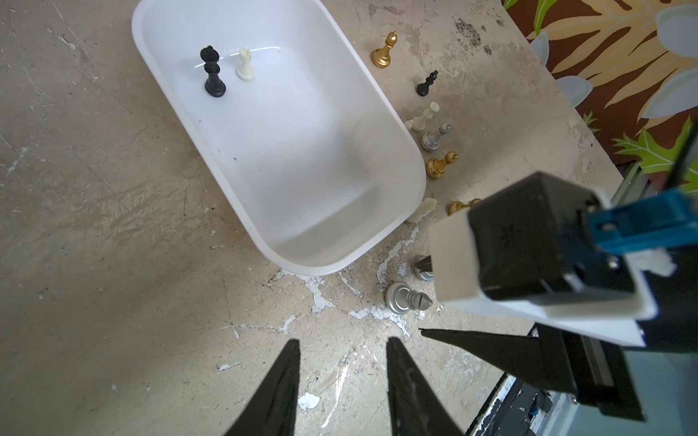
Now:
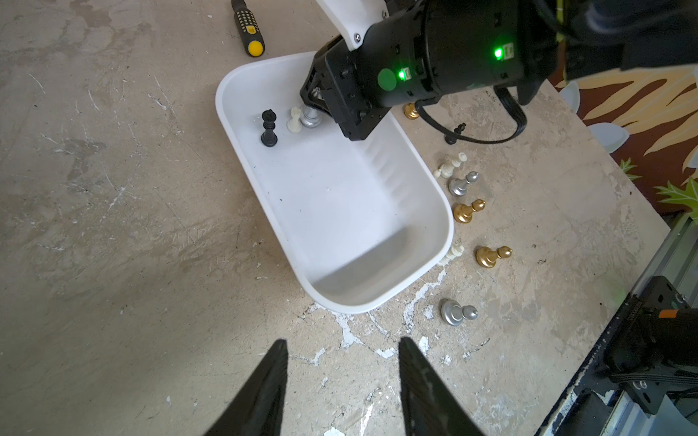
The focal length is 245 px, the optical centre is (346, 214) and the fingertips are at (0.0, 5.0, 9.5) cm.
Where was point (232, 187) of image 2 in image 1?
[173, 145]
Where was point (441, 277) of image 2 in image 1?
[414, 234]
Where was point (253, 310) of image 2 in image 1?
[209, 282]
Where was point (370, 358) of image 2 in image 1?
[343, 320]
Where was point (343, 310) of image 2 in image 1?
[312, 273]
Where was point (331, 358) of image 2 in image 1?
[301, 324]
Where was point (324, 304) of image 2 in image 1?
[292, 270]
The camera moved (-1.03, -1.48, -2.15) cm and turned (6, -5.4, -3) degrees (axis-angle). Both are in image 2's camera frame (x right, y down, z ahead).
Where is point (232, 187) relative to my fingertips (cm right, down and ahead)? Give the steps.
Match in image 1: (173, 145)
Lens distortion: small
Corrected for the turn = (173, 145) rotated by (-6, 5.4, 3) degrees = (212, 168)
Disparity in x = 212 − 232 = -20 px
Pixels from centre = 212 − 346 = -134 px
Depth = (focal length × move right − pixels from centre × move ahead) / disparity = (245 × (-1.03) − (-134) × (-2.15)) / (-20) = (-252.35 − 288.1) / (-20) = -540.45 / (-20) = 27.0 cm
Right of the camera ≈ -12.6 cm
Down from the camera ≈ -2.8 cm
From the fingertips = (right, down, depth) − fingertips = (-12.6, -2.8, 27.0) − (0.0, 5.0, 9.5) = (-12.6, -7.8, 17.5) cm
Would closing now pinch that exact spot? no
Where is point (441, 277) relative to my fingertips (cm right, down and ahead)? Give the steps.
Match in image 1: (414, 234)
Lens distortion: small, but non-square pixels can throw off triangulation
Depth by eye ≈ 28.9 cm
Right of the camera ≈ 11.3 cm
Down from the camera ≈ 7.1 cm
From the fingertips = (right, down, depth) − fingertips = (11.3, 7.1, 28.9) − (0.0, 5.0, 9.5) = (11.3, 2.1, 19.4) cm
Would closing now pinch that exact spot? no
